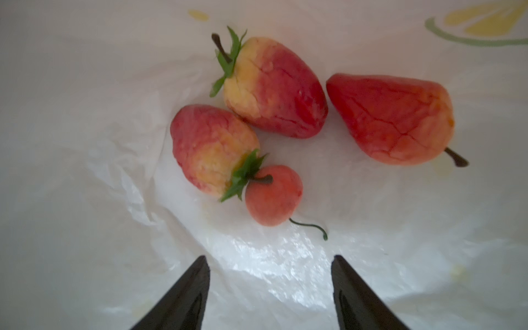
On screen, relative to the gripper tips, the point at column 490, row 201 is higher.
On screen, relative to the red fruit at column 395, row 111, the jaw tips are lower.
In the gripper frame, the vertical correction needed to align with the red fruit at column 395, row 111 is 2.5 inches up.
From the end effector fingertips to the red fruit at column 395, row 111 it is 4.1 inches.
